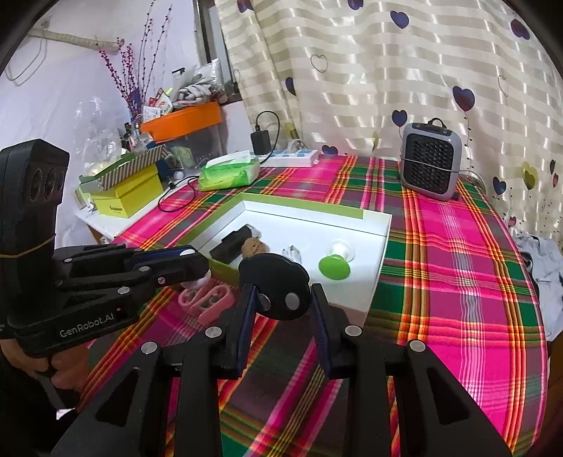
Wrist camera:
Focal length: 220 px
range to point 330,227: 29.7 centimetres
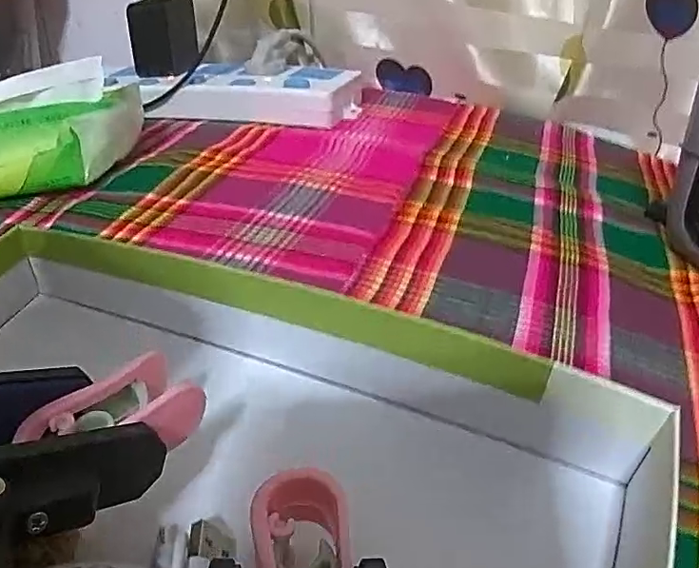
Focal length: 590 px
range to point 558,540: 14.2 centimetres
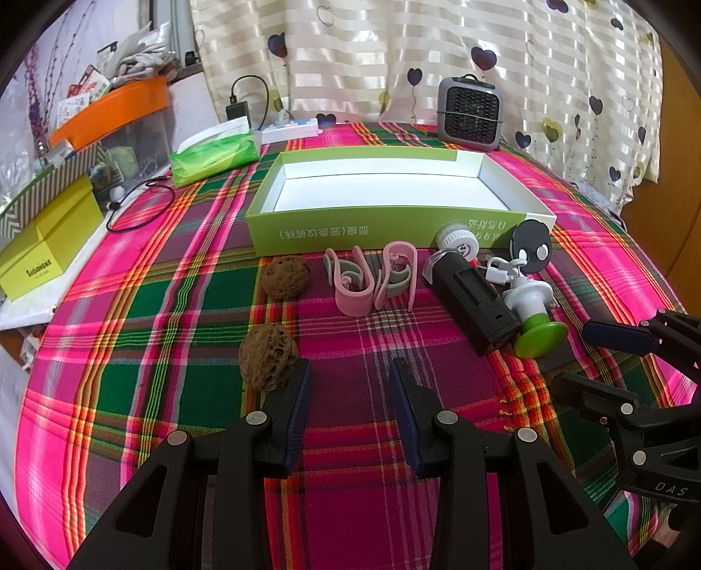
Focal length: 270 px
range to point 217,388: 12.2 centimetres
